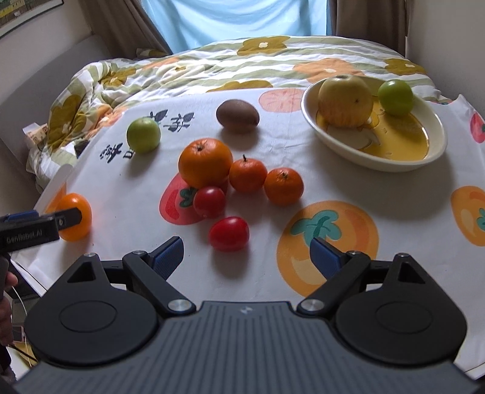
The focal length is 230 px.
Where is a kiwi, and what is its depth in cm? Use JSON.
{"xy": [238, 115], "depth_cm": 27.9}
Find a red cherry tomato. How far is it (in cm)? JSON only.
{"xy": [229, 233], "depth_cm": 18.2}
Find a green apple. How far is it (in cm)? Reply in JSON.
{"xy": [142, 135], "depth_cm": 28.8}
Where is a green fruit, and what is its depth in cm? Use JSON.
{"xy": [395, 97], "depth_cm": 23.6}
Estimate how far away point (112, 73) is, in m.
1.107
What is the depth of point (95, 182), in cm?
29.6
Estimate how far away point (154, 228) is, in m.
0.224
